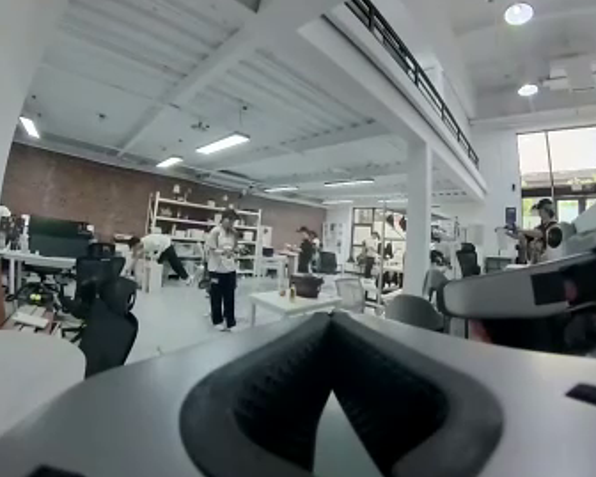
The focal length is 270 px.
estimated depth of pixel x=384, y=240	364.3 centimetres
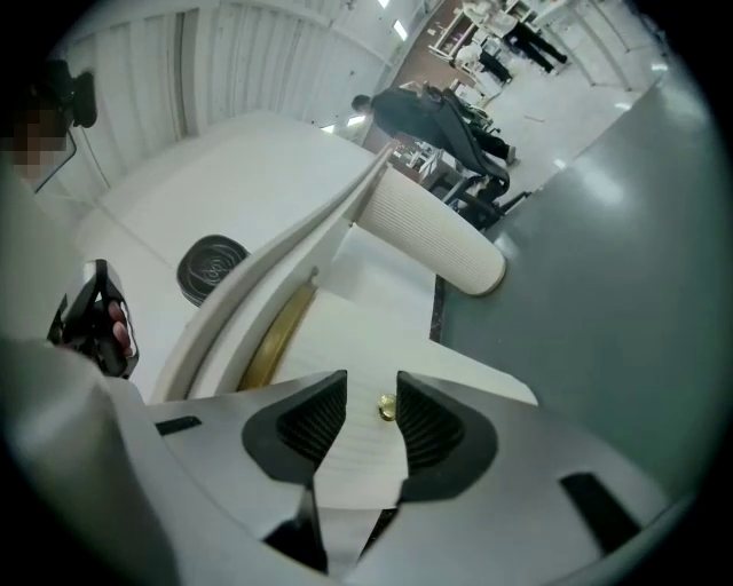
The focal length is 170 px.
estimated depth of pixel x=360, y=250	98.5 centimetres
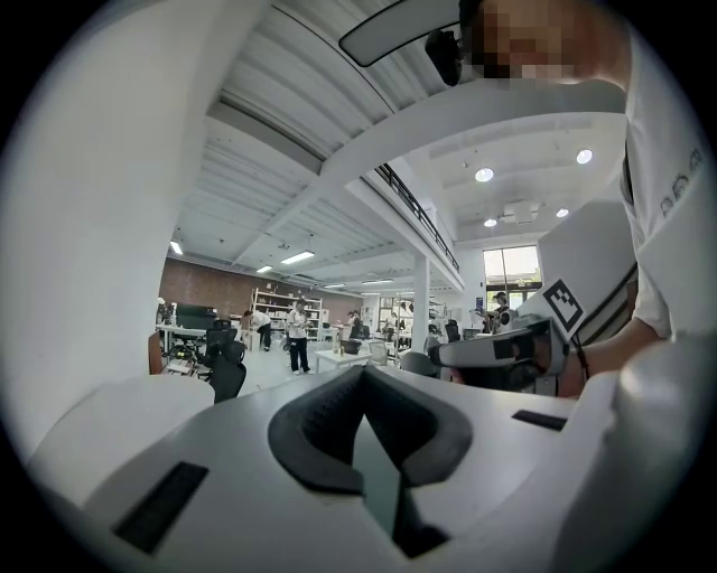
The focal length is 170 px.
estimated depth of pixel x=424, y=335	293.8 centimetres
